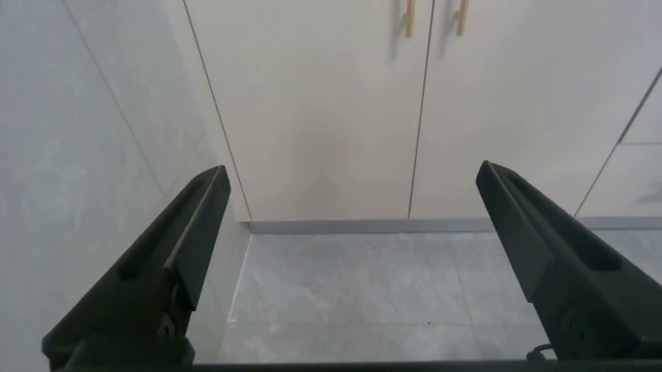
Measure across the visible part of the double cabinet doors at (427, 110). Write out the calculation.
True size ≈ 77.1 cm
Edges: (219, 110), (633, 110)
Size in pixels = 633 − 219 = 414 px
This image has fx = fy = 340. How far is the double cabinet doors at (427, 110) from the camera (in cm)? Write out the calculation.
Depth = focal length × true size ÷ size in pixels = 340 × 77.1 ÷ 414 = 63.3 cm
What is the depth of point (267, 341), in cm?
74.2
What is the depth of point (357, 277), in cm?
84.6
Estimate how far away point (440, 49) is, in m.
0.551
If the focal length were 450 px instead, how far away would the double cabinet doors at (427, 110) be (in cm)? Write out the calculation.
Depth = focal length × true size ÷ size in pixels = 450 × 77.1 ÷ 414 = 83.8 cm
